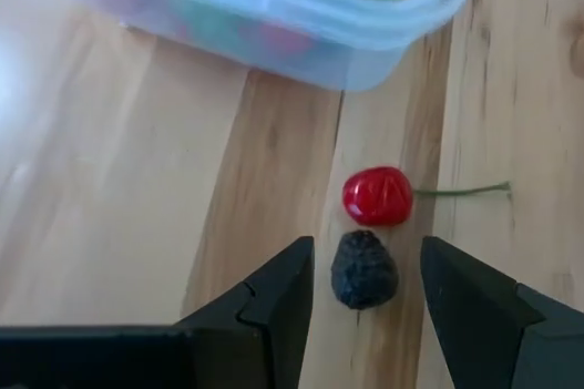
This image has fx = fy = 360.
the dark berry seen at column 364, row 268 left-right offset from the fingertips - Left: 0.003 meters
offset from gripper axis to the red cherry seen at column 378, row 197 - Right: 0.003 meters, up: 0.011 meters
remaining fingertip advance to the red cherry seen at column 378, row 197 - 0.022 meters
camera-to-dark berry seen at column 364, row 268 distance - 0.121 meters
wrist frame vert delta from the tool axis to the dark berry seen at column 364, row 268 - Down: 0.010 meters
